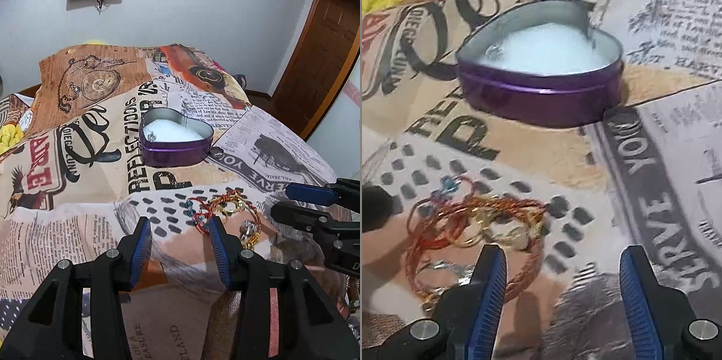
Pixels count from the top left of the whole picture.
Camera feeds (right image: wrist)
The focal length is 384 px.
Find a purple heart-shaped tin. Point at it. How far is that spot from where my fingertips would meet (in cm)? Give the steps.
Where the fingertips would meet: pixel (560, 268), depth ≈ 12.9 cm
Purple heart-shaped tin: pixel (542, 76), depth ≈ 20.2 cm
Forward = object depth - fingertip depth = 20.2 - 12.9 = 7.3 cm
Right of the fingertips ≈ -0.9 cm
Down from the fingertips ≈ -8.2 cm
Distance = √(forward² + right² + down²) = √(7.3² + (-0.9)² + (-8.2)²) = 11.0 cm
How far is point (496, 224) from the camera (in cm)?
17.7
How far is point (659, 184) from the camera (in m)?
0.185
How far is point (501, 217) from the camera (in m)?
0.180
